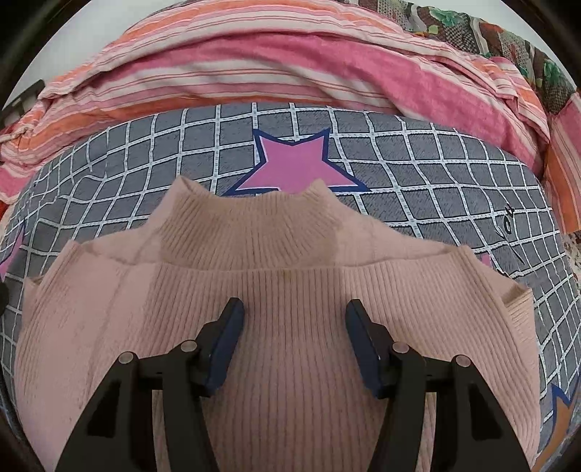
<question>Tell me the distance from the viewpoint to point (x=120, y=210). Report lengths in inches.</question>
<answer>7.1</answer>
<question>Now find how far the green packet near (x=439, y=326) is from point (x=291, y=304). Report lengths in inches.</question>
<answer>not found</answer>
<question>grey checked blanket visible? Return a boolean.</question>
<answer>true</answer>
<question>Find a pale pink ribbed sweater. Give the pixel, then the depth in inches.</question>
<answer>(x=291, y=261), 5.4 inches</answer>
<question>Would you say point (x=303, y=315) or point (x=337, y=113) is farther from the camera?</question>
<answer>point (x=337, y=113)</answer>
